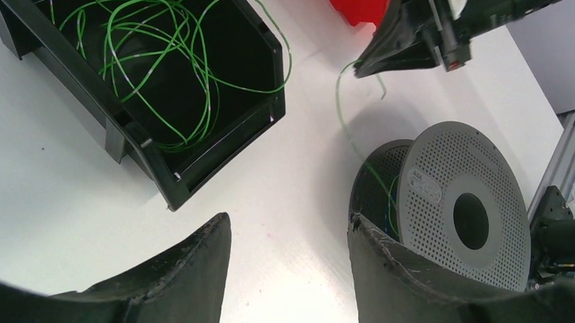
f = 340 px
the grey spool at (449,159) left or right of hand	right
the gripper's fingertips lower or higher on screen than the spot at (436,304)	higher
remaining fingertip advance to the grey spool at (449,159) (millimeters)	140
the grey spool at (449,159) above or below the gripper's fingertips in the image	above
